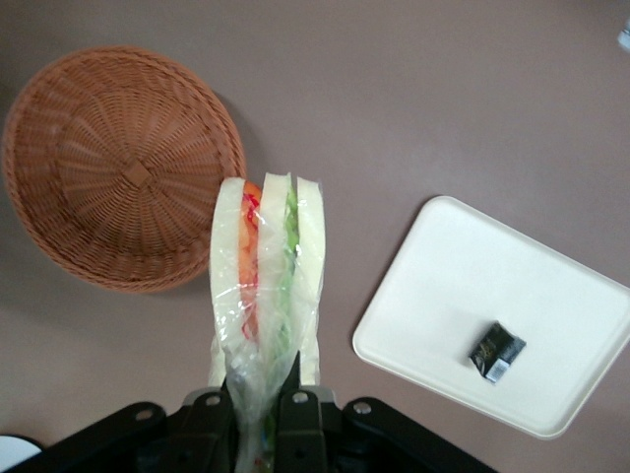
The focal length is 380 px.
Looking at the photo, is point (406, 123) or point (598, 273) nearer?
point (406, 123)

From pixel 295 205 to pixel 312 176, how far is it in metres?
0.368

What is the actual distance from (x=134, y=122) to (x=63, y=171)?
0.117 meters

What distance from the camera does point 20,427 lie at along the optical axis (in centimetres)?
58.7

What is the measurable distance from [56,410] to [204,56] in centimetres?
56.6

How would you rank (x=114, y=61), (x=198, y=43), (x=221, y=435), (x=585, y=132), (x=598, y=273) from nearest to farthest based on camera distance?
(x=221, y=435)
(x=114, y=61)
(x=198, y=43)
(x=585, y=132)
(x=598, y=273)

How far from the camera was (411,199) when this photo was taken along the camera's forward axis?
52.9 centimetres

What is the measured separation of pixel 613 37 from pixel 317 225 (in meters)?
0.572

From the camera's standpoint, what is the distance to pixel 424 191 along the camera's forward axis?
0.528 m

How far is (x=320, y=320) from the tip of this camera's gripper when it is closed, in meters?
0.405

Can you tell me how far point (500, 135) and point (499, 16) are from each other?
148 mm

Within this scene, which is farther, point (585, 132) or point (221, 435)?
point (585, 132)

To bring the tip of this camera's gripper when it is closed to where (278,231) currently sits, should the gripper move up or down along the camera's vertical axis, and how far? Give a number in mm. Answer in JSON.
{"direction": "up", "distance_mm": 56}

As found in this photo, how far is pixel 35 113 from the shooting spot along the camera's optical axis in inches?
17.85

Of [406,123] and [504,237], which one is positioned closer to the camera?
[406,123]

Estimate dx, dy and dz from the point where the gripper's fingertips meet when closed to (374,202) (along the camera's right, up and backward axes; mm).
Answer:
(91, 106, -365)

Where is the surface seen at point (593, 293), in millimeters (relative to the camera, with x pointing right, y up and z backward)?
(410, -77, -565)

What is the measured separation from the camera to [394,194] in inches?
20.76

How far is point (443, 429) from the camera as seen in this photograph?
23.84 inches

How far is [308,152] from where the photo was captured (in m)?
0.513

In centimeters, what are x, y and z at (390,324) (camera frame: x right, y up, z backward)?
(10.7, -12.3, -56.6)

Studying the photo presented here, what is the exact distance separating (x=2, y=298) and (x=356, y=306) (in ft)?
1.673

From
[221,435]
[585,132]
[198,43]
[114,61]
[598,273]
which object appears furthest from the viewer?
[598,273]

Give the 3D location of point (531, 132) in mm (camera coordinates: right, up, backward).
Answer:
(289, 148, -515)

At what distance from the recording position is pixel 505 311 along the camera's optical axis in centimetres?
56.7

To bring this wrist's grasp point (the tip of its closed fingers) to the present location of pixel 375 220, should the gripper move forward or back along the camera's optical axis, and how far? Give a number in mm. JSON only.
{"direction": "forward", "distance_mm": 371}

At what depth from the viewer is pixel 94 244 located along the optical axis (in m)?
0.515
